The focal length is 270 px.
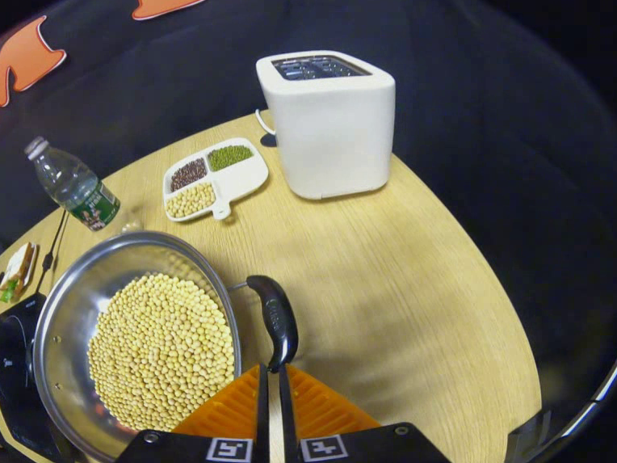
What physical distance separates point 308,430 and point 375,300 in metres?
0.173

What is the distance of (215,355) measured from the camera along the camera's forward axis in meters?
0.195

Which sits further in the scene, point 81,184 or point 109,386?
point 81,184

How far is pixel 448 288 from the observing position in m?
0.232

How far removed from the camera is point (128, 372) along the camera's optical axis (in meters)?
0.188

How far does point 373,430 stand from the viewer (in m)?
0.062

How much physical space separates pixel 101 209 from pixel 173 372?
0.236m

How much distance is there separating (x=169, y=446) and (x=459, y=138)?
32.97 inches

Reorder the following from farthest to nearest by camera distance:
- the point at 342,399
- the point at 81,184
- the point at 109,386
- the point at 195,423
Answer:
the point at 81,184 → the point at 109,386 → the point at 342,399 → the point at 195,423

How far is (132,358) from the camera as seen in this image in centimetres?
19.8

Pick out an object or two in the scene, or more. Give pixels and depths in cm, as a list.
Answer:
- pot (135,340): 21.0 cm

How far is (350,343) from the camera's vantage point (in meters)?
0.210

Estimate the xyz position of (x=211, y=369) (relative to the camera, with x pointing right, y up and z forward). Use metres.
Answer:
(-0.080, -0.133, 0.187)

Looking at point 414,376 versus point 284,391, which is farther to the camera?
point 414,376

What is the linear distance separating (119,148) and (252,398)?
2.226 ft

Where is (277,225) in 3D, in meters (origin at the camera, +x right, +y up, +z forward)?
(-0.035, 0.008, 0.301)

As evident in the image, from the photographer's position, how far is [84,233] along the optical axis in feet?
1.158

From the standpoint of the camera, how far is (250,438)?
2.44 inches
